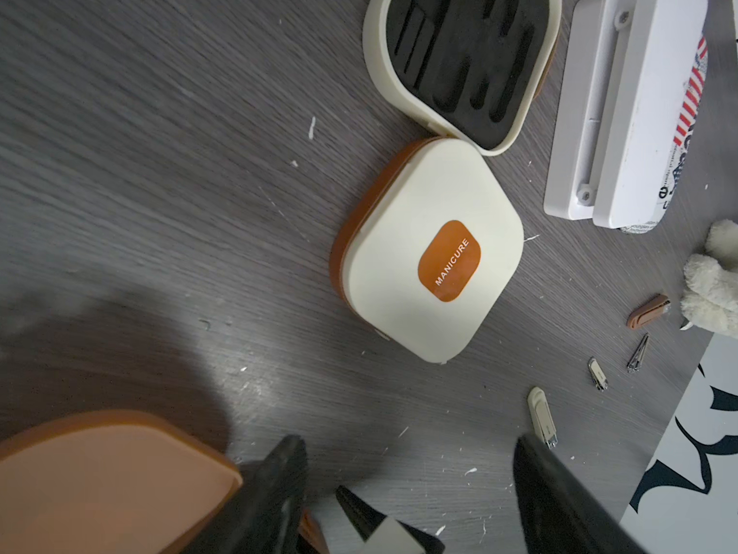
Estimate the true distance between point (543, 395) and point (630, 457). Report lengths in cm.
~39.8 centimetres
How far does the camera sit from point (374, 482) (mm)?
~246 millimetres
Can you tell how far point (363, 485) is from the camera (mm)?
~241 millimetres
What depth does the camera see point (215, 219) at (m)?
~0.151 metres
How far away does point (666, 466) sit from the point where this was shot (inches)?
~24.8 inches
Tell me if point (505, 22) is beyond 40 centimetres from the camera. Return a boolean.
false
